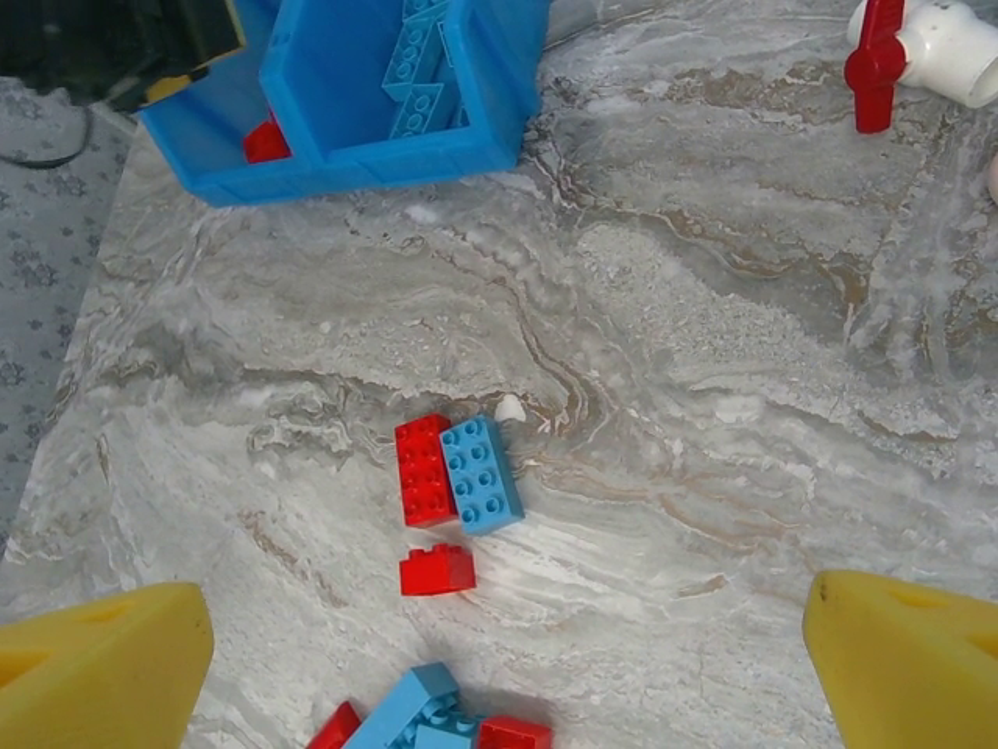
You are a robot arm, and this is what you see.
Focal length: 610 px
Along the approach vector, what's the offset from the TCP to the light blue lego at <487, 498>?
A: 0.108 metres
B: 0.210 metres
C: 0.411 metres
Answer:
B
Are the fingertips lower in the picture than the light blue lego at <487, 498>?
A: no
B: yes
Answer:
B
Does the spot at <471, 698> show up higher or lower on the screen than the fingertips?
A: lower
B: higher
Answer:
A
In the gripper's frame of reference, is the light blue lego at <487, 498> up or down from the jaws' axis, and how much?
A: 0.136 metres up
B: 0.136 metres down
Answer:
B
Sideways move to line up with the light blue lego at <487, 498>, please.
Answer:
0.008 metres left.
